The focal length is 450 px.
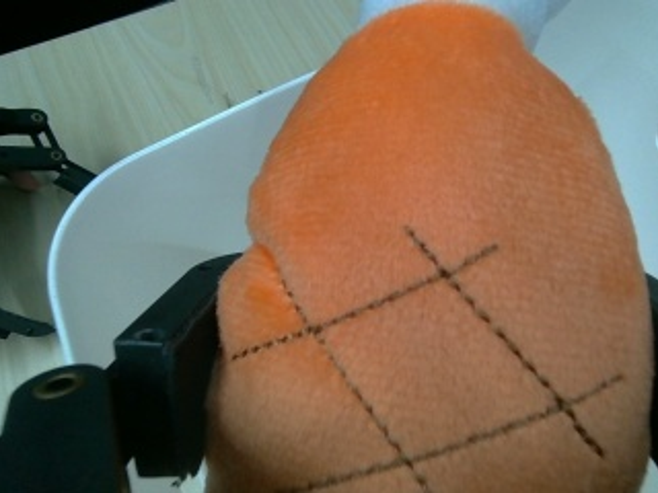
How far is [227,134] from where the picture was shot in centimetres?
15.5

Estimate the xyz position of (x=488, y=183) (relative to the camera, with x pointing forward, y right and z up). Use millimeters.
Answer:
(58, 21, 8)

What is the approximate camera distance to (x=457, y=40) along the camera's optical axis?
0.063 m

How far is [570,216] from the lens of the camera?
0.059 metres

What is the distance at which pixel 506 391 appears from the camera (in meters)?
0.057

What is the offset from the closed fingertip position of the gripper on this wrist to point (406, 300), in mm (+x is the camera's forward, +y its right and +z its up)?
(-52, -8, -1)

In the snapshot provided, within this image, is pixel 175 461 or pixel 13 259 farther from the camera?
pixel 13 259

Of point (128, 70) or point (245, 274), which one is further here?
point (128, 70)

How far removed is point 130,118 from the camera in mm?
336

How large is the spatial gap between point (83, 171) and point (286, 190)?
0.838ft

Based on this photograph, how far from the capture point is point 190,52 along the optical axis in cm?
35.6

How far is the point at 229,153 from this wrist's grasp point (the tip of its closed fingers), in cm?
8.4

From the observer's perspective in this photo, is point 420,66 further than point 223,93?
No

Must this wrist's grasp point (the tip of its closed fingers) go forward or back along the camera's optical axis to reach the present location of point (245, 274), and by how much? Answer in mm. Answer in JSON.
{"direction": "back", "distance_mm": 42}

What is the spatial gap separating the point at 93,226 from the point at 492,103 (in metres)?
0.130

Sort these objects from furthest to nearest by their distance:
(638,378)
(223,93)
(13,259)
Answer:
(223,93), (13,259), (638,378)

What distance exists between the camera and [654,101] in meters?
0.194

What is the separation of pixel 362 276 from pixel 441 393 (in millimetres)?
19

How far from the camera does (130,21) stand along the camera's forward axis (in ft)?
1.217

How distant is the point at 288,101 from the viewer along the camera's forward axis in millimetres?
156

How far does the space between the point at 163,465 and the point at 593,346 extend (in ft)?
0.214

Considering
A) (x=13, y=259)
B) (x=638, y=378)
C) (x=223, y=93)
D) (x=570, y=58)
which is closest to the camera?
(x=638, y=378)

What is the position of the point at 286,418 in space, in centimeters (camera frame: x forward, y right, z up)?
(6.3, -0.6, -2.4)

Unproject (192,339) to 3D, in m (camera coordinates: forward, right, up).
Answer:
(0.070, -0.021, -0.014)

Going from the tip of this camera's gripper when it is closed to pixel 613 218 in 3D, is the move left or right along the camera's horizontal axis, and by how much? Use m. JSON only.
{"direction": "right", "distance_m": 0.022}

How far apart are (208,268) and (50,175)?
28.3cm
